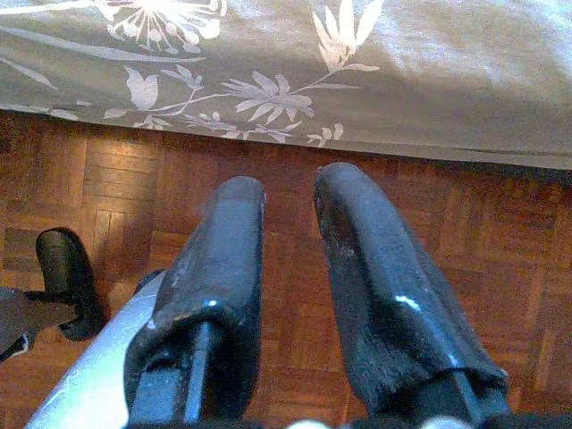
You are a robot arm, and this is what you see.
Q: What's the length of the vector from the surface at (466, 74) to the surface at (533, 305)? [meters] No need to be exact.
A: Approx. 0.68m.
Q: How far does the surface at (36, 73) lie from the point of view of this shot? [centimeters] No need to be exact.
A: Approx. 34cm.
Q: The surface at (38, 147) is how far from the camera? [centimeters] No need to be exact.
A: Approx. 63cm.
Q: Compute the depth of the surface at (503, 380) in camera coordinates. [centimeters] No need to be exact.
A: Approx. 6cm.
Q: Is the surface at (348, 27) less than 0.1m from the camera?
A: No.
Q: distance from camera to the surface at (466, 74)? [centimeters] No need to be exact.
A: Approx. 29cm.
